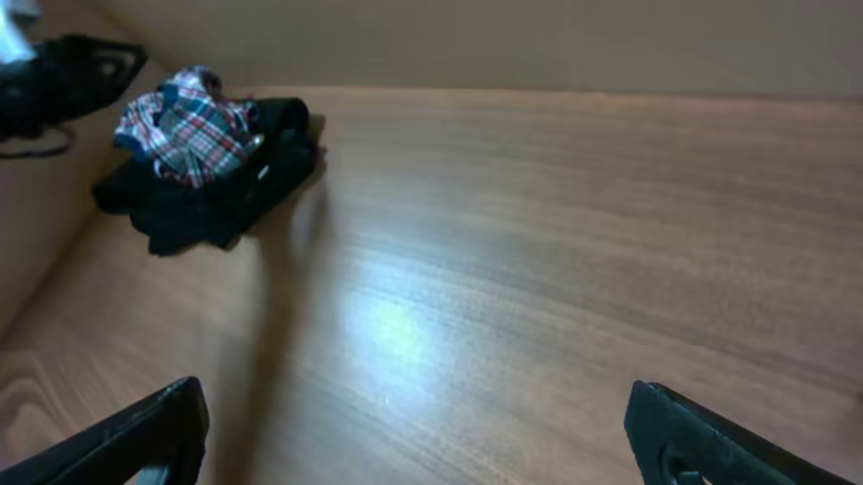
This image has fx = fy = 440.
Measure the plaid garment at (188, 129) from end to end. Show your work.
Real span ≈ 14.7 cm
Opposite edges: (158, 173), (220, 83)
Apparent span = √((220 − 158)² + (173 − 83)²) = 109 px
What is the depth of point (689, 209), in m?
0.36
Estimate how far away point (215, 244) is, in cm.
59.4
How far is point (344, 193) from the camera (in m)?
0.55
